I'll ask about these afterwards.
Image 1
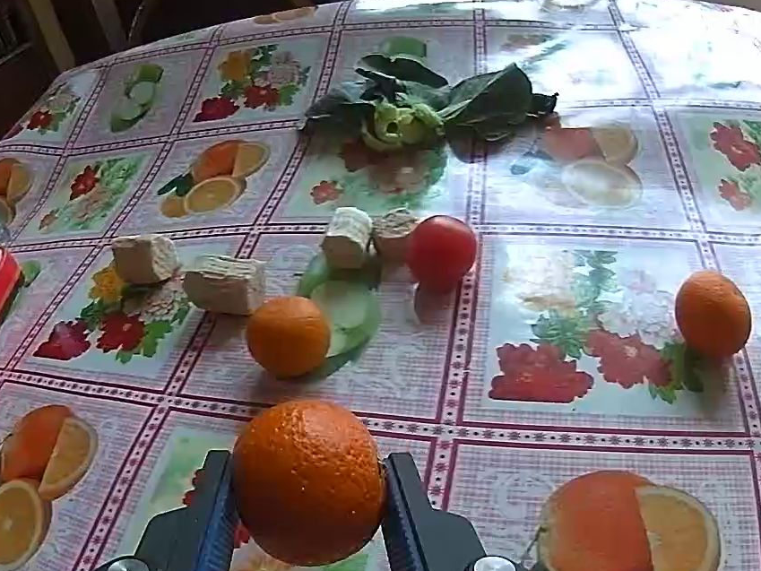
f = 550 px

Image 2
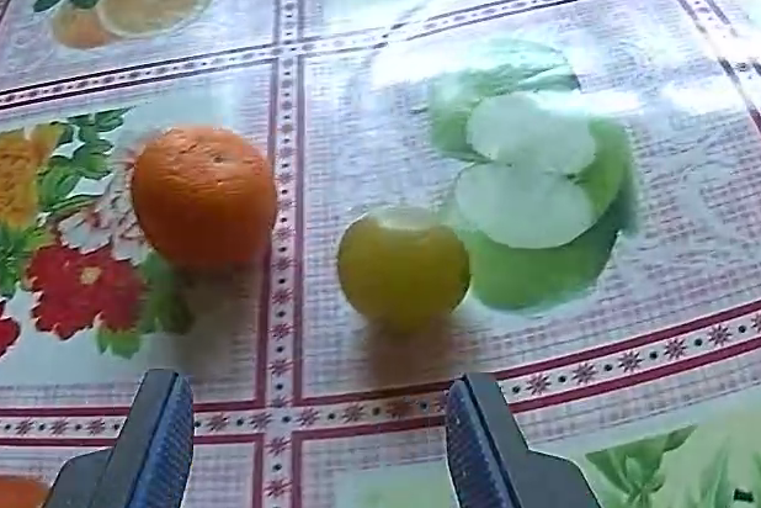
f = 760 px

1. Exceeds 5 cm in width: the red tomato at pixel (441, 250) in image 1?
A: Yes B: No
B
